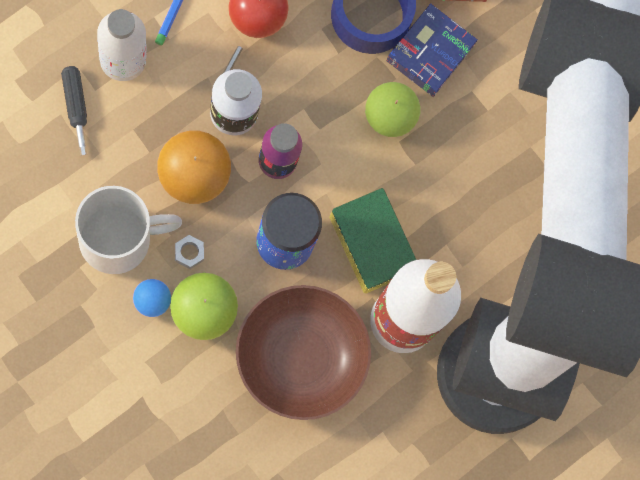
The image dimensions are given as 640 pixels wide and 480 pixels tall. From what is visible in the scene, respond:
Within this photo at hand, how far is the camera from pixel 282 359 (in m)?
2.21

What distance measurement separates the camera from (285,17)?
88.33 inches

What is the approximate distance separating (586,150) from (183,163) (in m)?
0.52

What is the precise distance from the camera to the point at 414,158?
89.25 inches

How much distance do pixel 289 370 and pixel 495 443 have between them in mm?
249

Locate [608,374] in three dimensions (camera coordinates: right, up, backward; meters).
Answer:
(0.332, -0.155, -2.239)

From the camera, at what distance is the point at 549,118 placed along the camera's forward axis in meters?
1.89

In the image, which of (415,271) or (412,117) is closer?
(415,271)

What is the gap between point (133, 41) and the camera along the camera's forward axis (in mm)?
2144

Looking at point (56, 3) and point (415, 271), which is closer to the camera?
point (415, 271)

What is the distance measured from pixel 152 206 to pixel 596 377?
1.796 ft

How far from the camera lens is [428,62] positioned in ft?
7.42

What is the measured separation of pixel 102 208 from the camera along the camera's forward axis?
2.22 meters

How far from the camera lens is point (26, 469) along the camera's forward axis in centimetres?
216.2

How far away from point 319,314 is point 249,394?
0.396ft

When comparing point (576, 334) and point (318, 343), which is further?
point (318, 343)

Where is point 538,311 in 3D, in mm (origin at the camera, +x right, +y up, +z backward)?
(197, -64, -1747)
